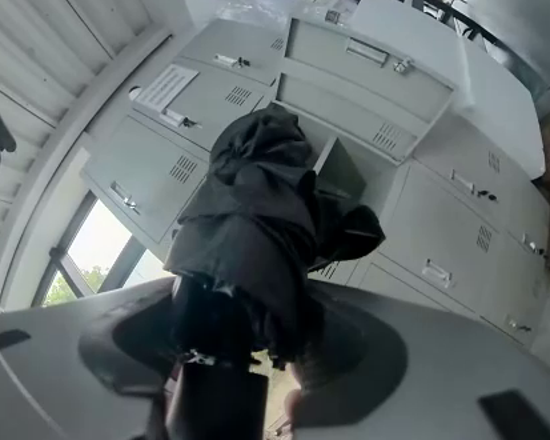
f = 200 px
> delta depth point (x=145, y=198) vs point (x=388, y=75)?
Options: 7 centimetres | 25 centimetres | 14 centimetres
14 centimetres
> At what distance from the camera does point (x=401, y=46) appear?
Options: 47 centimetres | 28 centimetres | 79 centimetres
47 centimetres
> Checking: how far is point (x=369, y=86) from my camera right now?
Options: 27 centimetres | 40 centimetres
40 centimetres
> Which of these two is further from the camera: the folded black fabric umbrella at pixel (x=260, y=203), point (x=397, y=104)?
Options: point (x=397, y=104) | the folded black fabric umbrella at pixel (x=260, y=203)
point (x=397, y=104)
> How far is point (x=99, y=42) from where the picture was taken?
Options: 146 centimetres | 19 centimetres | 74 centimetres | 37 centimetres
74 centimetres
> How far from the folded black fabric umbrella at pixel (x=260, y=203) is point (x=369, y=86)?
Options: 49 centimetres | 31 centimetres
49 centimetres
> Tell me the distance from the viewpoint to point (x=63, y=255).
Options: 220 centimetres | 113 centimetres
113 centimetres
> How far is point (x=388, y=75) from point (x=397, y=104)?
Options: 13 centimetres | 4 centimetres | 7 centimetres | 2 centimetres
7 centimetres
